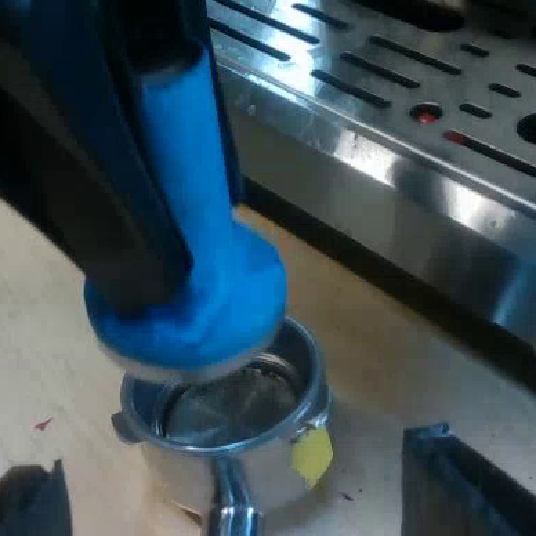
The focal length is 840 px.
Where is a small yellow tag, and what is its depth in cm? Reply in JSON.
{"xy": [312, 449], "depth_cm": 23.2}
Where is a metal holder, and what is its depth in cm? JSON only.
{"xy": [224, 456], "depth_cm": 22.1}
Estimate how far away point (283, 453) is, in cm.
22.6
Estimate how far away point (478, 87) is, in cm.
29.5
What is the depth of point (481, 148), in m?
0.27
